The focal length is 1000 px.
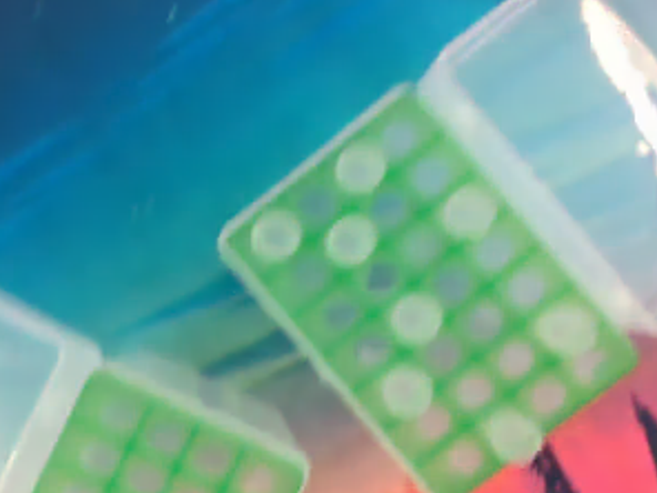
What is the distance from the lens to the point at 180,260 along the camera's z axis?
462mm

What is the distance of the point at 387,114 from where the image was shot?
0.332 m

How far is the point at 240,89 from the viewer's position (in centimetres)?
46.5

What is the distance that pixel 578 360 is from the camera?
337 mm

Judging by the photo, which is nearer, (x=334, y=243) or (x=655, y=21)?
(x=334, y=243)

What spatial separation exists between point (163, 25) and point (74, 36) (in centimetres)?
4.1

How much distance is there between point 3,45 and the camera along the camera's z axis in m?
0.456

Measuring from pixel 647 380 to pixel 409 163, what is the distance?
20.9cm

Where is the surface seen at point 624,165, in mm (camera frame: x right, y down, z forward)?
(133, -36, 478)

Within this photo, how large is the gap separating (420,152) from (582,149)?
0.167 m

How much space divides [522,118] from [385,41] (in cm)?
7.2

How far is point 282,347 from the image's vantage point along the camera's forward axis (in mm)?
465

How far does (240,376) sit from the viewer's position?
465mm

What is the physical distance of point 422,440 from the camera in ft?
1.104

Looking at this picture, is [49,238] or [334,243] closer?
[334,243]

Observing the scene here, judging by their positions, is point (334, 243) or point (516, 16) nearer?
point (334, 243)

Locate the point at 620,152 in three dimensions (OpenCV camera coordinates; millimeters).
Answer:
(131, -42, 478)

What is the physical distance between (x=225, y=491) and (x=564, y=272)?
0.133 meters

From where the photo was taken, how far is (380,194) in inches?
13.10

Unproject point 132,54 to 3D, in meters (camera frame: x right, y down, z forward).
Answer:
(-0.090, -0.088, 0.461)

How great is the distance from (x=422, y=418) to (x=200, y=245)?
0.545 feet
